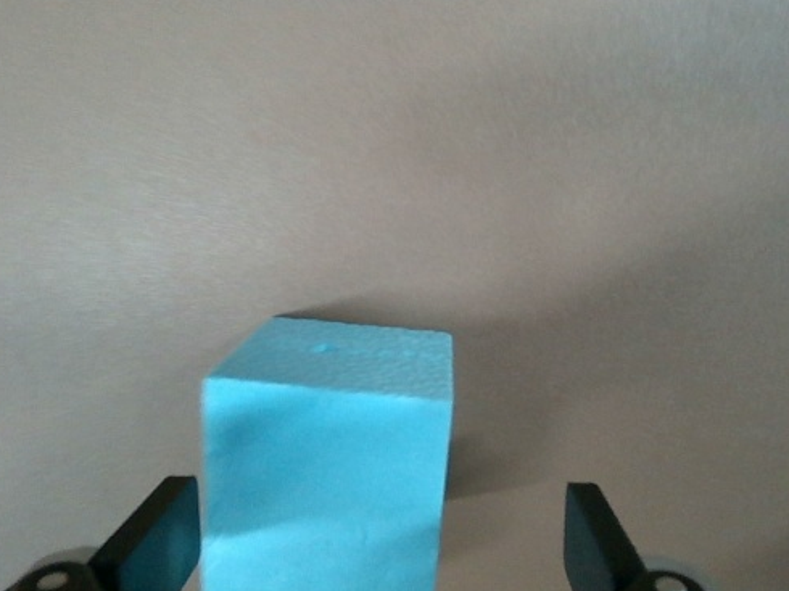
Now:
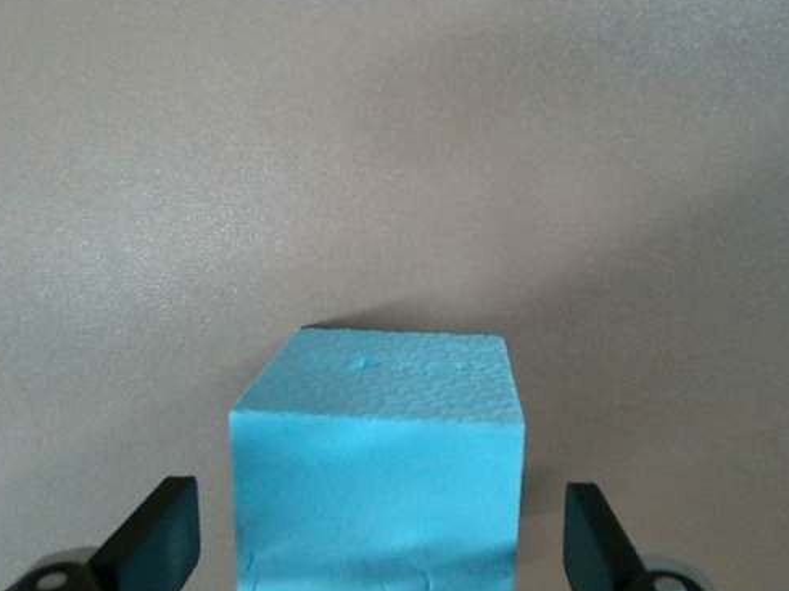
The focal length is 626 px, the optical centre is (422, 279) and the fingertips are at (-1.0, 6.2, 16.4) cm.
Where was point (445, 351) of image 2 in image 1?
[397, 342]
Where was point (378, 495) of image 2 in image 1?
[327, 457]
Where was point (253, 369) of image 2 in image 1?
[229, 349]
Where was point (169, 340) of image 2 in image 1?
[158, 324]
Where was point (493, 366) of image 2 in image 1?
[437, 356]
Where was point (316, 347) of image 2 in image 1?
[285, 332]
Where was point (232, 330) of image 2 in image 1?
[215, 317]
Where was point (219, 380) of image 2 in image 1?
[202, 362]
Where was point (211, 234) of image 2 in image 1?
[200, 231]
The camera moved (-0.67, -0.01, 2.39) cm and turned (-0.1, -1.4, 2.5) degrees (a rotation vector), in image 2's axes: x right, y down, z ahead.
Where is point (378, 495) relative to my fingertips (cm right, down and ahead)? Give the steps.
Same point in image 1: (327, 457)
Lens distortion: small
With the camera's turn undone = (327, 457) rotated by (0.1, 1.4, -2.5) degrees = (350, 459)
Disparity in y = 459 - 495 = -36 px
Pixels from centre = 459 - 279 = 180 px
Depth = (focal length * move down - pixels from centre * move ahead) / disparity = (626 * (-0.01) - 180 * 2.39) / (-36) = (-6.26 - 430.2) / (-36) = -436.46 / (-36) = 12.1 cm
Right of the camera = (x - centre x) * depth / focal length = (378 - 422) * 12.1 / 626 = -0.9 cm
Down from the camera = (y - centre y) * depth / focal length = (495 - 279) * 12.1 / 626 = 4.2 cm
Offset = (right, down, depth) - fingertips = (-0.9, 4.2, 12.1) - (-1.0, 6.2, 16.4) = (0.1, -2.0, -4.3) cm
If I closed now, would that point be between the fingertips? no
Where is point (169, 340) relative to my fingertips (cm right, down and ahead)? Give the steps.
Same point in image 1: (158, 324)
Lens distortion: small
With the camera's turn undone = (158, 324) rotated by (0.1, 1.4, -2.5) degrees = (178, 333)
Disparity in x = 178 - 169 = 9 px, too small to triangulate
Estimated depth ≈ 18.3 cm
Right of the camera = (x - centre x) * depth / focal length = (169 - 422) * 18.3 / 626 = -7.4 cm
Down from the camera = (y - centre y) * depth / focal length = (340 - 279) * 18.3 / 626 = 1.8 cm
Offset = (right, down, depth) - fingertips = (-7.4, 1.8, 18.3) - (-1.0, 6.2, 16.4) = (-6.4, -4.4, 1.9) cm
If I closed now, would that point be between the fingertips? no
